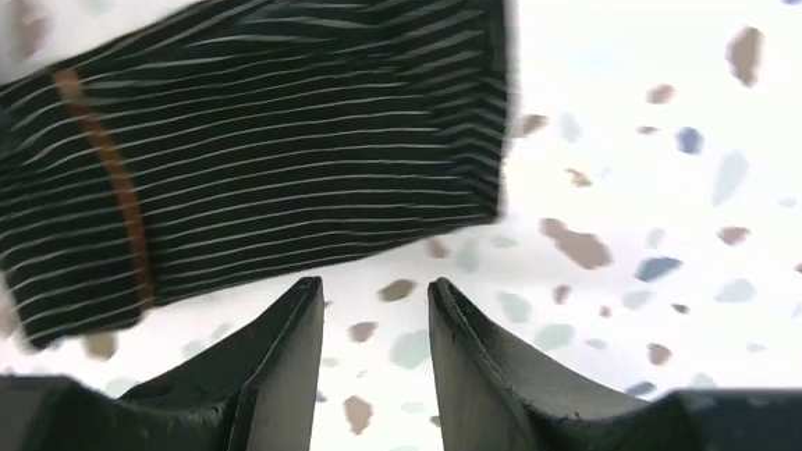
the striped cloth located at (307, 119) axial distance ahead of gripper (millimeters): 57
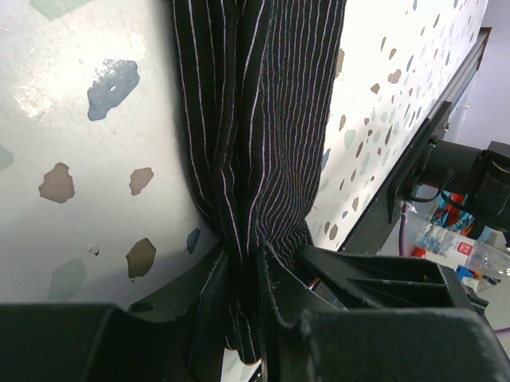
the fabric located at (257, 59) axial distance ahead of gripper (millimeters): 24
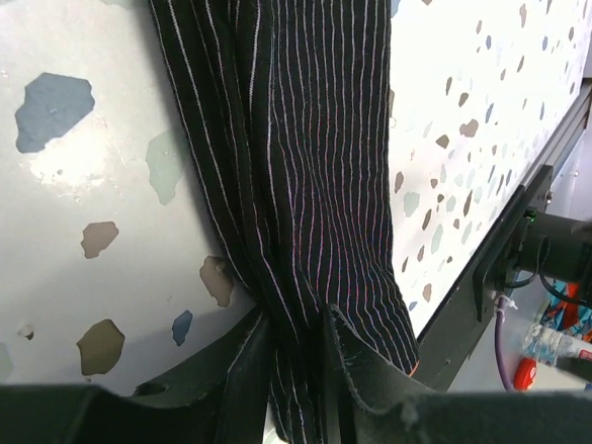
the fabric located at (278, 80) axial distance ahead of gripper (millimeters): 31
